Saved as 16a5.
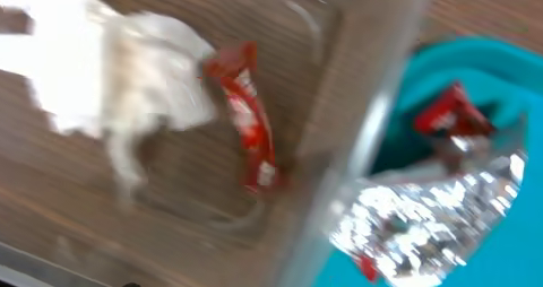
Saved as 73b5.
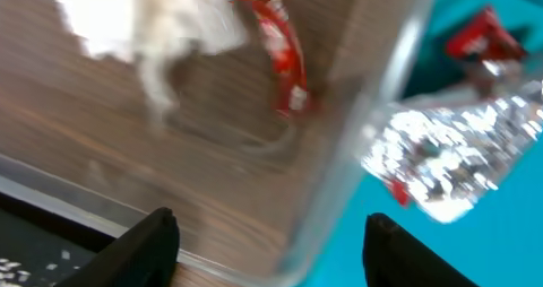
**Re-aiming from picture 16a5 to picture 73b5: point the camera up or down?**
down

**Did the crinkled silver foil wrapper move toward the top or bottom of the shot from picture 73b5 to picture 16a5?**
bottom

